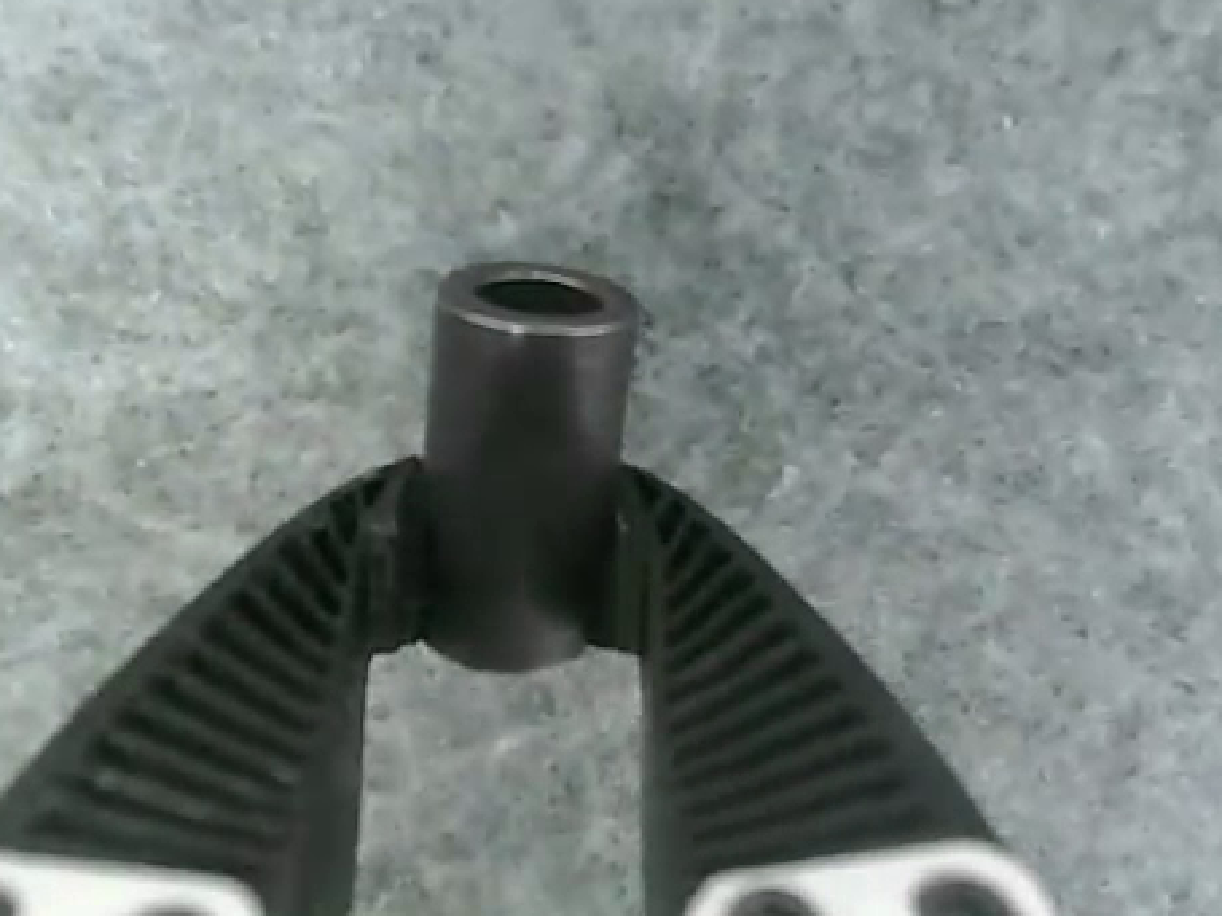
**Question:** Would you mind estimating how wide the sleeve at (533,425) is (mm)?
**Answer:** Approximately 20 mm.

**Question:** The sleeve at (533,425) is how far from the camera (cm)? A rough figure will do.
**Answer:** I'd estimate 11 cm.

